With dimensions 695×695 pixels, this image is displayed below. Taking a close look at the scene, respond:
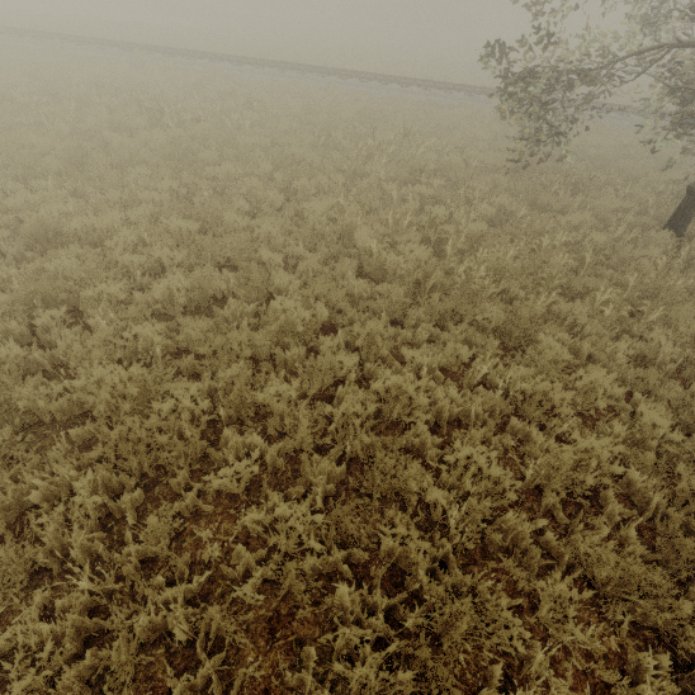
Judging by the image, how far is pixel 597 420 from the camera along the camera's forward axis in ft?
18.0

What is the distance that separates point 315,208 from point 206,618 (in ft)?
24.1

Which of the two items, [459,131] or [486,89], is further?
[486,89]

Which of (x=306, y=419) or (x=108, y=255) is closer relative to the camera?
(x=306, y=419)

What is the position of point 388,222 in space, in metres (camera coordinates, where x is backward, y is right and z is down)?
(-8.34, 0.85, -2.62)

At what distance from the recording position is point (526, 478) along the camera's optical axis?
4.47m

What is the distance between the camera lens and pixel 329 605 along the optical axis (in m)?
3.54

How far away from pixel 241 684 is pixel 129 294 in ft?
17.1

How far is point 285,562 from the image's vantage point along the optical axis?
375 centimetres

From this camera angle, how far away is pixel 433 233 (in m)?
7.92

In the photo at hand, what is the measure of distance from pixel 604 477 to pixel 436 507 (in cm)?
200

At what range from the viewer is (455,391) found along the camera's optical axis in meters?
5.17

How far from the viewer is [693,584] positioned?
396 cm

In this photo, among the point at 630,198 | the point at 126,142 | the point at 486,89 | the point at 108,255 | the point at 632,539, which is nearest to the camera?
the point at 632,539

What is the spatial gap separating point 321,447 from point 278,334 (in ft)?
5.86

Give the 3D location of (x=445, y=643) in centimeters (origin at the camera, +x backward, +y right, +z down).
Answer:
(-338, 77, 233)

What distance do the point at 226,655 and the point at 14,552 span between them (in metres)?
1.92

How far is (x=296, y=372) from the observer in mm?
5543

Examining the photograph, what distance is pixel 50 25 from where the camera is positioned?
87.7 ft

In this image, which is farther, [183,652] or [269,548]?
[269,548]

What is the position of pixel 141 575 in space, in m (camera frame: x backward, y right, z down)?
(-3.58, -1.78, 1.95)

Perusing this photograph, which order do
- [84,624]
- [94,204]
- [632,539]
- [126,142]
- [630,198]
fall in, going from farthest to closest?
[630,198] → [126,142] → [94,204] → [632,539] → [84,624]

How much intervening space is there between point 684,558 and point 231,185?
33.1ft
